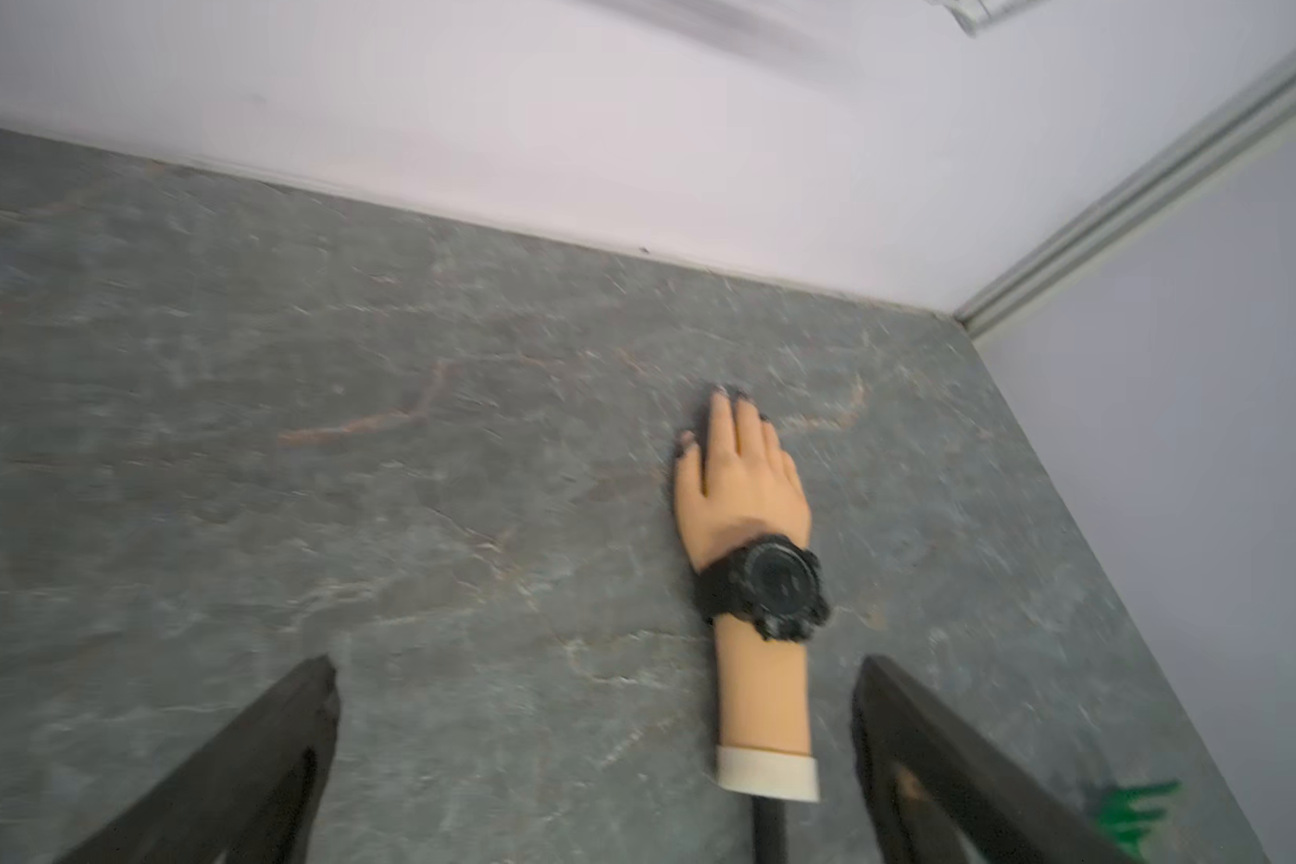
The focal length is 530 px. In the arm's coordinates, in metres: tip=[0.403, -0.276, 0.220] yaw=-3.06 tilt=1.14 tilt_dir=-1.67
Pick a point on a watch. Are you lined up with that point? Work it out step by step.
Watch: pixel (772, 584)
Where the gripper would land if lowered straight down: (429, 761)
Gap right in the picture ≈ 0.164 m
Gap up in the picture ≈ 0.075 m
Picture right, in the arm's axes = (cos(yaw), sin(yaw)) = (cos(-3.06), sin(-3.06)) = (-0.997, -0.082)
Picture up, in the arm's axes = (-sin(yaw), cos(yaw)) = (0.082, -0.997)
Move = gap right × picture right + gap up × picture up = 0.164 × (-0.997, -0.082) + 0.075 × (0.082, -0.997) = (-0.157, -0.088) m
Goal = tip + move = (0.403, -0.276) + (-0.157, -0.088) = (0.246, -0.364) m
Distance to move = √((-0.157)² + (-0.088)²) = 0.180 m
Lined up (within 0.02 m)? 0.180 ≥ 0.02, so no
